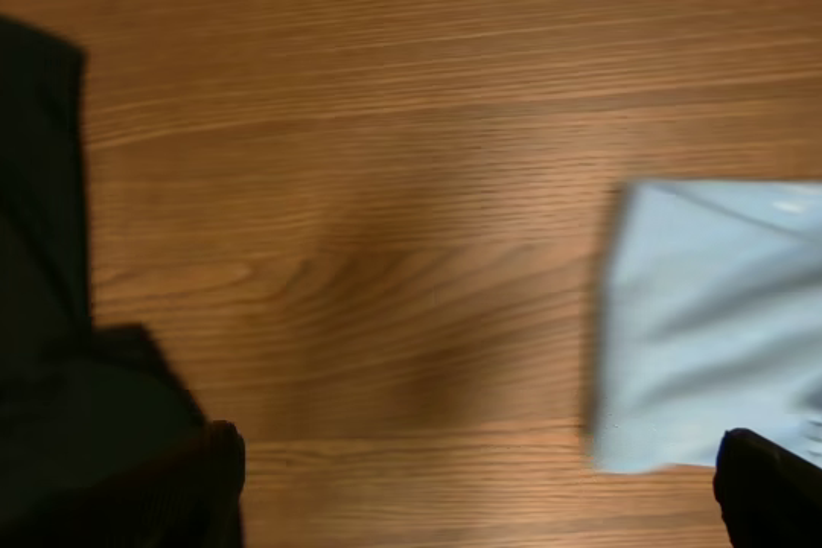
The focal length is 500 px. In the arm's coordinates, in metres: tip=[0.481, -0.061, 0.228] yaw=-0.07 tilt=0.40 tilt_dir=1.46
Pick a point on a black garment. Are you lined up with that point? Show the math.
Black garment: pixel (96, 413)
Where the gripper would land: (475, 306)
Offset right in the picture ≈ -0.246 m
Offset up in the picture ≈ -0.070 m
Picture right, in the arm's axes = (cos(yaw), sin(yaw)) = (cos(-0.07), sin(-0.07)) = (0.998, -0.070)
Picture up, in the arm's axes = (-sin(yaw), cos(yaw)) = (0.070, 0.998)
Move = offset right × picture right + offset up × picture up = -0.246 × (0.998, -0.070) + (-0.070) × (0.070, 0.998) = (-0.250, -0.053) m
Goal = tip + move = (0.481, -0.061) + (-0.250, -0.053) = (0.231, -0.114) m
Distance to move = √((-0.250)² + (-0.053)²) = 0.256 m
Lined up (within 0.02 m)? 0.256 ≥ 0.02, so no
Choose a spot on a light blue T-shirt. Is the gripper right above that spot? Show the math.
Light blue T-shirt: pixel (783, 332)
Where the gripper would land: (475, 306)
Offset right in the picture ≈ 0.199 m
Offset up in the picture ≈ -0.014 m
Picture right, in the arm's axes = (cos(yaw), sin(yaw)) = (cos(-0.07), sin(-0.07)) = (0.998, -0.070)
Picture up, in the arm's axes = (-sin(yaw), cos(yaw)) = (0.070, 0.998)
Move = offset right × picture right + offset up × picture up = 0.199 × (0.998, -0.070) + (-0.014) × (0.070, 0.998) = (0.198, -0.028) m
Goal = tip + move = (0.481, -0.061) + (0.198, -0.028) = (0.679, -0.089) m
Distance to move = √(0.198² + (-0.028)²) = 0.200 m
Lined up (within 0.02 m)? 0.200 ≥ 0.02, so no
